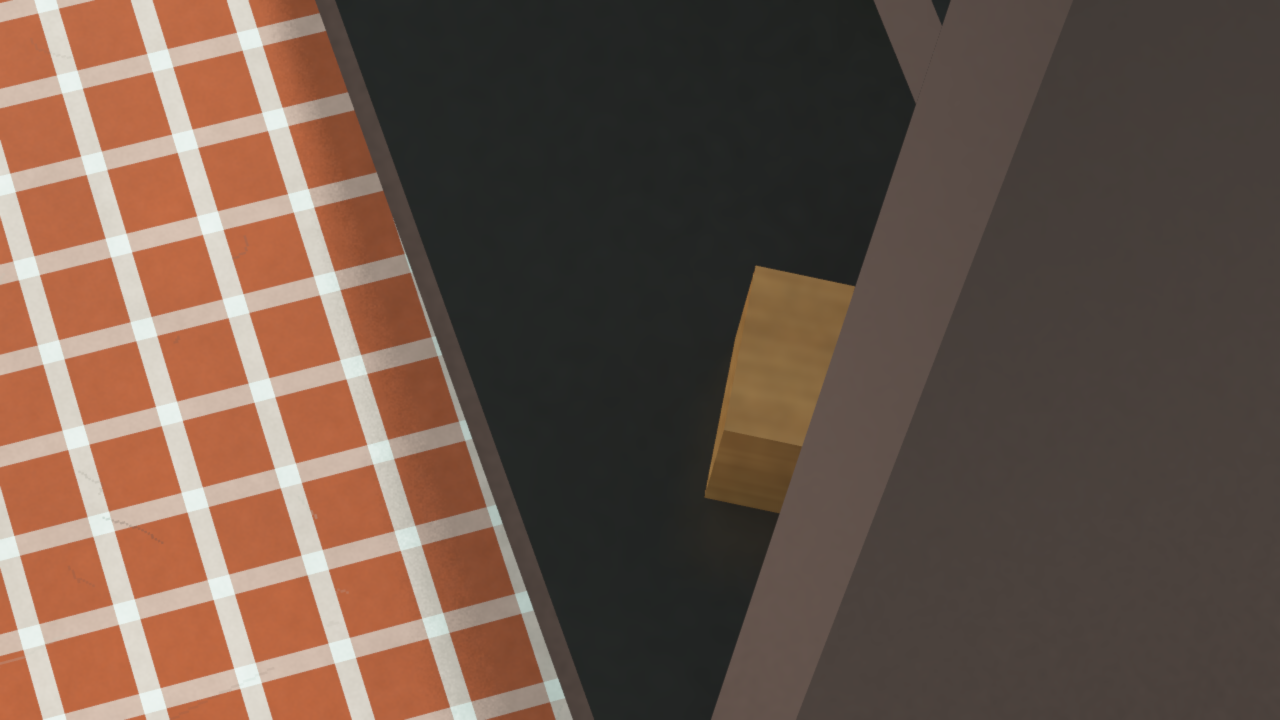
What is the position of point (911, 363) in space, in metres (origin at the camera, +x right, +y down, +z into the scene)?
(0.031, 0.000, 0.519)

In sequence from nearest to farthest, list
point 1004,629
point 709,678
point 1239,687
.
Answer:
point 1004,629 < point 1239,687 < point 709,678

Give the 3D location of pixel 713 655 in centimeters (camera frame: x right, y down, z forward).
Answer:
(1.2, 4.9, 77.1)

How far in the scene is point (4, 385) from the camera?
0.797 metres

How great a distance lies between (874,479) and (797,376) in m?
0.212

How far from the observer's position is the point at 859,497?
0.557 m

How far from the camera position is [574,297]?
794mm

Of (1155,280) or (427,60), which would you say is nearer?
(1155,280)

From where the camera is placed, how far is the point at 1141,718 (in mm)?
684

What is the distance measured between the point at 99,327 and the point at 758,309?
0.120 m

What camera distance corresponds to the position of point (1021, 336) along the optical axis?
512 mm

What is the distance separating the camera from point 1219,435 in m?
0.570

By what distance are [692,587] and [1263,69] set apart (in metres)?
0.323

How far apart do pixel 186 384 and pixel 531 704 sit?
0.083m

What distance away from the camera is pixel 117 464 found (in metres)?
0.793

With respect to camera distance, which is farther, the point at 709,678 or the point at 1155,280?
the point at 709,678

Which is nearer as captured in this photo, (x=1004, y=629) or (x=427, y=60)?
(x=1004, y=629)

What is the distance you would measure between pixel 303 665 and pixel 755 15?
0.466 feet

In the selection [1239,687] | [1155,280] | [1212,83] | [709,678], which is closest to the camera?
[1212,83]

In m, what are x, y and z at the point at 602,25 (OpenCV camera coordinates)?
(-0.007, -0.059, 0.815)

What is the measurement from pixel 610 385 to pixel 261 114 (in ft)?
0.282

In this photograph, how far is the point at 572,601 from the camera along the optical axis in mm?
772

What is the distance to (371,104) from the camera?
806 mm
